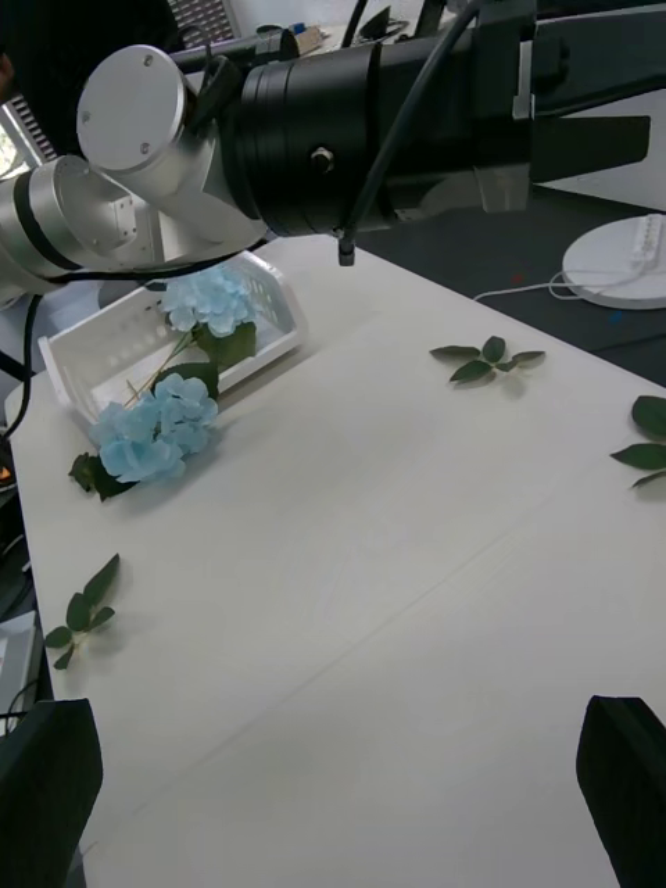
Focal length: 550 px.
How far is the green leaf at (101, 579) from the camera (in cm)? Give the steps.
True size ≈ 6.6 cm
Edges: (88, 602), (117, 553)
Apparent size = sqrt((117 - 88)^2 + (602 - 553)^2) = 57 px
Depth = focal length * true size / apparent size = 550 * 6.6 / 57 = 63.7 cm
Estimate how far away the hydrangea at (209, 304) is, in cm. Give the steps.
True size ≈ 12.2 cm
Edges: (169, 317), (249, 293)
Apparent size = sqrt((249 - 169)^2 + (317 - 293)^2) = 84 px
Depth = focal length * true size / apparent size = 550 * 12.2 / 84 = 79.9 cm
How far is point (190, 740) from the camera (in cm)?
48.9
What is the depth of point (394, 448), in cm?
66.3
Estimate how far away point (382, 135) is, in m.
0.25
